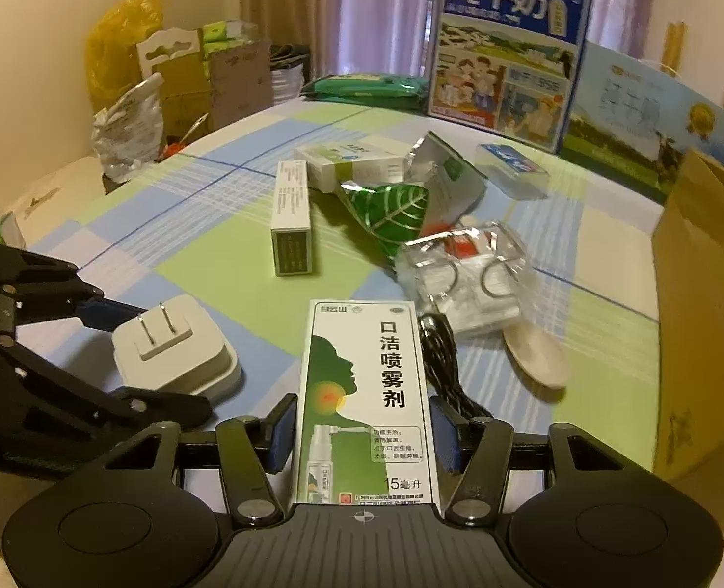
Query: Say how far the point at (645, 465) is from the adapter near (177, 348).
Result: Best guess: 27.0 cm.
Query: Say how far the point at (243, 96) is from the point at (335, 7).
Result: Best guess: 62.3 cm.
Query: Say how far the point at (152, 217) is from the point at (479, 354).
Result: Best guess: 31.5 cm.
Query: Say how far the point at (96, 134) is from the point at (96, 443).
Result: Best guess: 115.0 cm.
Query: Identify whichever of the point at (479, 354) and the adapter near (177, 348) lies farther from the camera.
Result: The point at (479, 354) sits farther back.
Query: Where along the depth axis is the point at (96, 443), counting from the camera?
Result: 9.6 cm, roughly.
